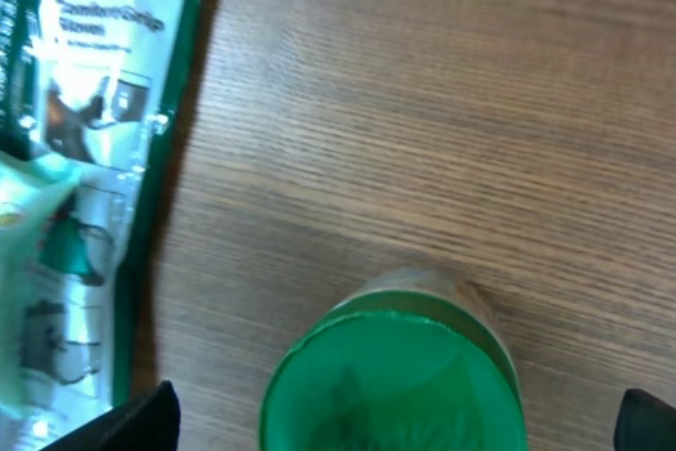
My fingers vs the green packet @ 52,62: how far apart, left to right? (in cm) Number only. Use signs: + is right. -14.3
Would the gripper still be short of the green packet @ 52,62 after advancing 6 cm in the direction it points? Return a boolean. true
